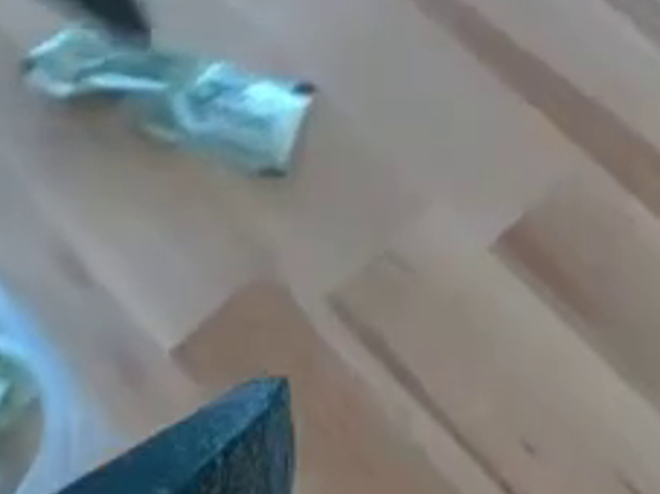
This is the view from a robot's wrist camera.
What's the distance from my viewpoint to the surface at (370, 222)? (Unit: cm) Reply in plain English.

The range from the camera to the surface at (370, 222) is 29.4cm.

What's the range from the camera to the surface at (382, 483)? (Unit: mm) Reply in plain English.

The surface at (382, 483) appears at a camera distance of 268mm.

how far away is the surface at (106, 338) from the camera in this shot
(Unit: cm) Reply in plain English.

Looking through the camera, the surface at (106, 338) is about 30.0cm away.

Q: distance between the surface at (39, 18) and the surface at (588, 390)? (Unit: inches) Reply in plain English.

The real-world distance between the surface at (39, 18) and the surface at (588, 390) is approximately 8.8in.

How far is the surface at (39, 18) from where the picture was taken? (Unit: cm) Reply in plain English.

Relative to the camera, the surface at (39, 18) sits at a depth of 34.4cm.

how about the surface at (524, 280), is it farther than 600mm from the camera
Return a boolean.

False

